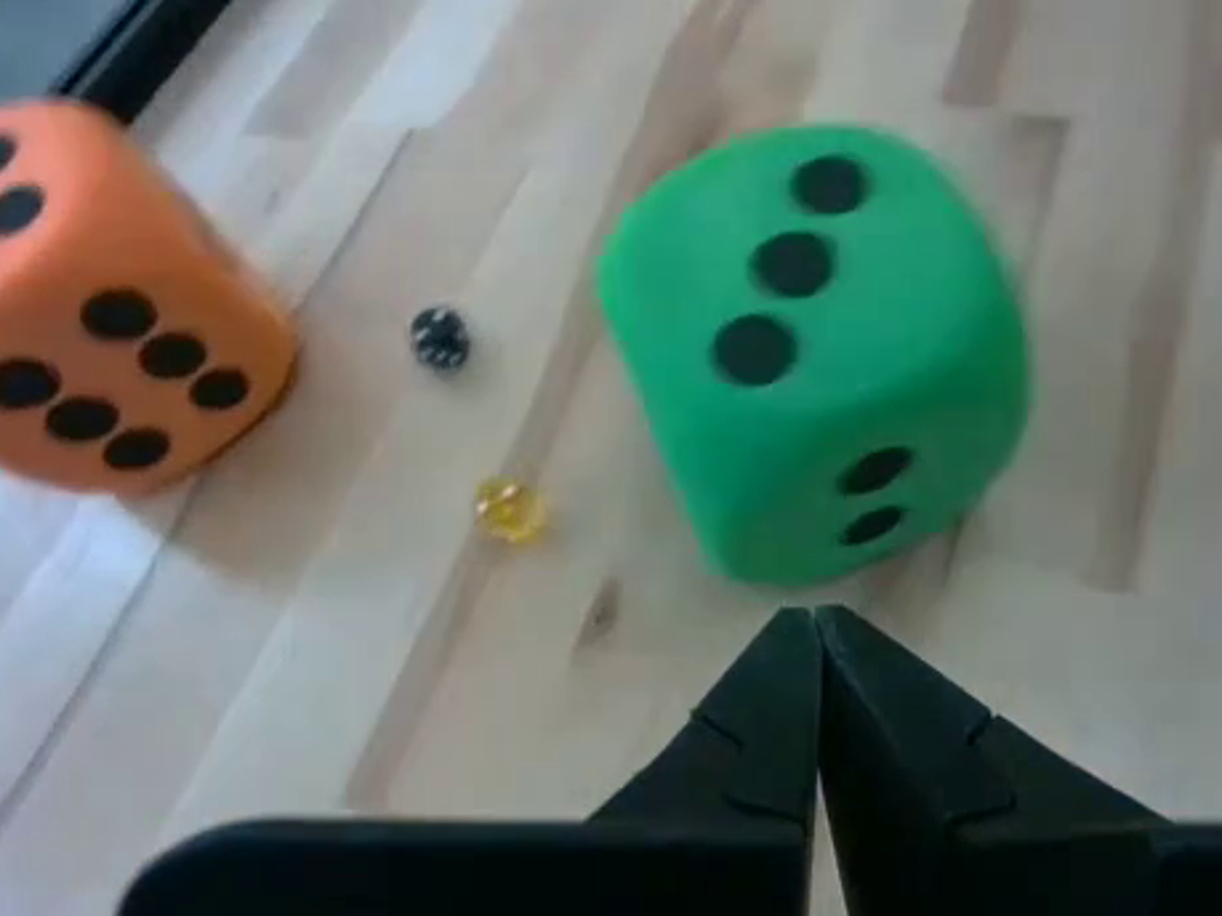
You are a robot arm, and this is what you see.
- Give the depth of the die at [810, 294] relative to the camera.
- Roughly 16.8 cm
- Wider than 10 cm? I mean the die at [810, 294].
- No
